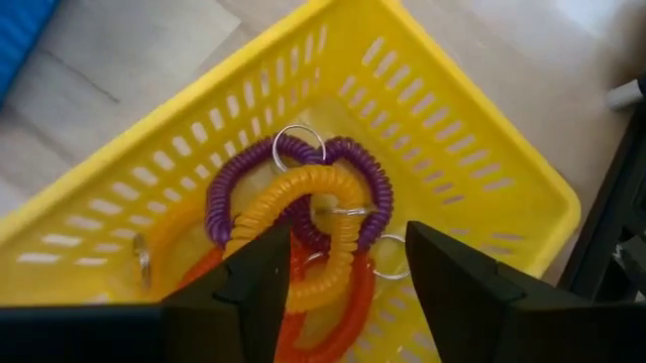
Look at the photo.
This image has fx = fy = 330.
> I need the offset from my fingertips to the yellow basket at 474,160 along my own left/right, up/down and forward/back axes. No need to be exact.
5 centimetres right, 2 centimetres up and 3 centimetres forward.
